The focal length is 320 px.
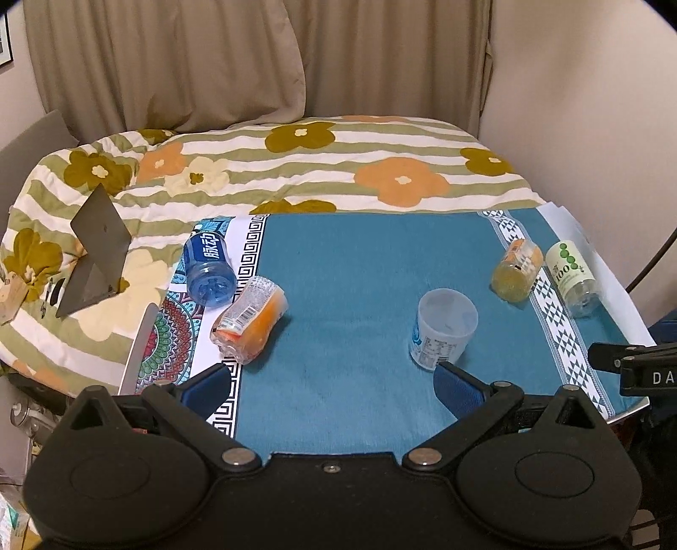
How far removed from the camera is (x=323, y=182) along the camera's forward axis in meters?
0.898

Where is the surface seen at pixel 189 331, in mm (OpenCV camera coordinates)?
(-180, 46, 370)

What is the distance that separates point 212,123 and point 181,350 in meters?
1.373

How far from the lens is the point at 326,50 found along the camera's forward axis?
3.613ft

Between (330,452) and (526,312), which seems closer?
(330,452)

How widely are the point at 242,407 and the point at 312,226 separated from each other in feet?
0.983

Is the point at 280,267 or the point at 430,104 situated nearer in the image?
the point at 280,267

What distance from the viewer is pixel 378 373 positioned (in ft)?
1.094

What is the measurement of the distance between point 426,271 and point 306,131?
0.915 m

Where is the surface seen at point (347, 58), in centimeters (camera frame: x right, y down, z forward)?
(7.0, -107.2, 113.9)

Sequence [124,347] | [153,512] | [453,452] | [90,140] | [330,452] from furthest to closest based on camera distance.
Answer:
[90,140] → [124,347] → [330,452] → [453,452] → [153,512]

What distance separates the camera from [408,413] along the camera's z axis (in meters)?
0.302

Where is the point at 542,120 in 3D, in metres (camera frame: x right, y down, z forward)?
(0.796, -0.656, 0.860)

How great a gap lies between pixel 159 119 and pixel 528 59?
1.698m

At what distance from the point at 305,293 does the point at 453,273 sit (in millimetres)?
210

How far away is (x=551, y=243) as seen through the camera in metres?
0.466

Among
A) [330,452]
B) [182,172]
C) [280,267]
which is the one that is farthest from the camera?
[182,172]

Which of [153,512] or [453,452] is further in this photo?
[453,452]

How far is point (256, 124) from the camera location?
48.86 inches

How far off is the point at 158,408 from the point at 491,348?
1.198 feet

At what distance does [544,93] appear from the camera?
0.793 metres

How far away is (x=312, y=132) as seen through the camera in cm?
108.1

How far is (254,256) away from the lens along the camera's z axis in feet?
1.479
